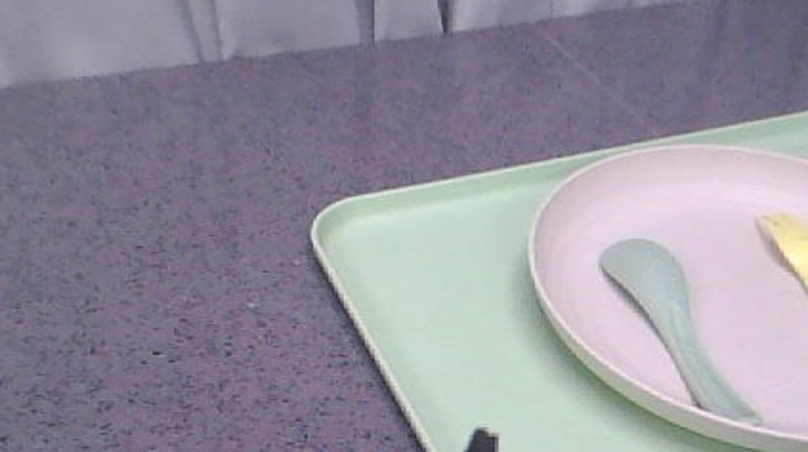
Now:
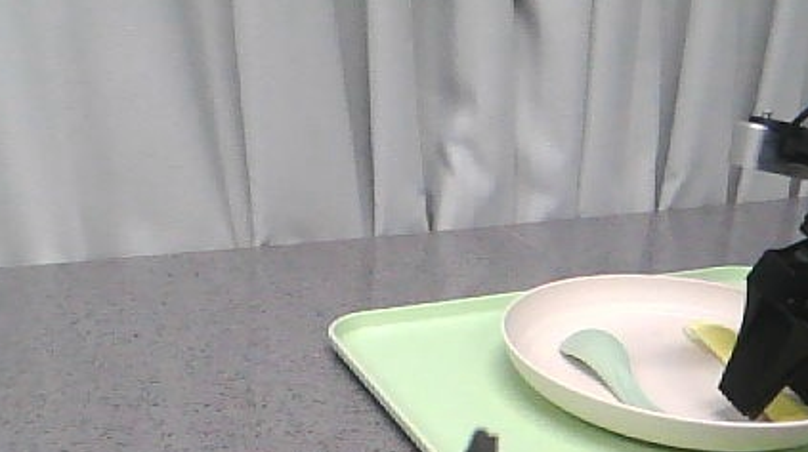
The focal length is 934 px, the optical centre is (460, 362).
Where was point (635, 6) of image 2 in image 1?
out of view
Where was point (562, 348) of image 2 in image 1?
[602, 263]
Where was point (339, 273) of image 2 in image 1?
[327, 110]
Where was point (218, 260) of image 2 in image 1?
[177, 85]
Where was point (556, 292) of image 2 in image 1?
[598, 173]
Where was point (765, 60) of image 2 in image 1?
out of view
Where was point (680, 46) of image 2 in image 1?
out of view
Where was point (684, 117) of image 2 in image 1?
out of view
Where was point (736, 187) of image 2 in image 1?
out of view
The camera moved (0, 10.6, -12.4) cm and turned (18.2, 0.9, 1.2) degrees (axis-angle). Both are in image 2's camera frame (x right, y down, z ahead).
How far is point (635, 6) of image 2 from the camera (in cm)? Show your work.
Same point in image 1: out of view, so can't triangulate
Depth ≈ 86.6 cm
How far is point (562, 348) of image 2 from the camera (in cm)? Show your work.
Same point in image 1: (602, 263)
Lens distortion: small
With the camera's turn undone = (602, 263) rotated by (-18.2, -0.9, -1.2) degrees = (590, 560)
Parallax in y = 560 - 348 = 212 px
Pixels from centre = 560 - 362 = 198 px
Depth = (focal length * move down - pixels from centre * move ahead) / parallax = (934 * 10.6 - 198 * (-12.4)) / 212 = (9900.4 - (-2455.2)) / 212 = 12355.6 / 212 = 58.3 cm
